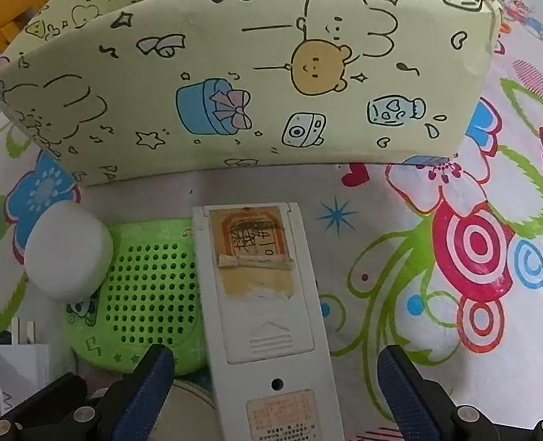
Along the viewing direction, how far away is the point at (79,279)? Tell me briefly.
I'd estimate 0.119 m.
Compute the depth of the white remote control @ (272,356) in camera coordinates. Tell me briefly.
Around 0.100 m.
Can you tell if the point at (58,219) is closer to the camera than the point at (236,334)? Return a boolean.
false
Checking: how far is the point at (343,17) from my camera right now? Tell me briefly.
It's about 0.077 m away.
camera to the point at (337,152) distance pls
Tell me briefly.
Around 0.140 m.
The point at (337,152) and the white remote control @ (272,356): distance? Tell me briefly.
That's roughly 0.092 m.
